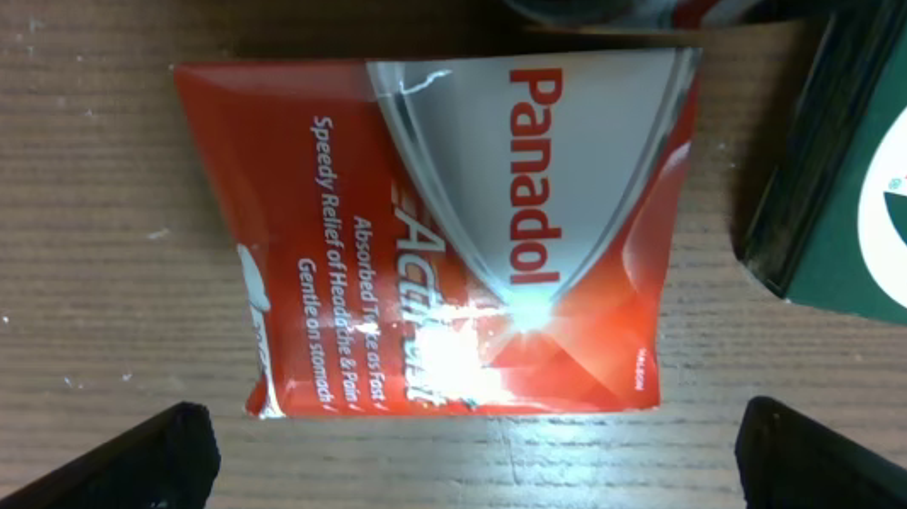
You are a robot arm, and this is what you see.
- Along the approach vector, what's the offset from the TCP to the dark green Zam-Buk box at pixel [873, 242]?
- 24 millimetres
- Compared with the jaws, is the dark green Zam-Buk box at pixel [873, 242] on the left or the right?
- Right
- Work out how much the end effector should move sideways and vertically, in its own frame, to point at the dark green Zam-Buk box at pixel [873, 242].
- Right: 80 millimetres, then up: 24 millimetres
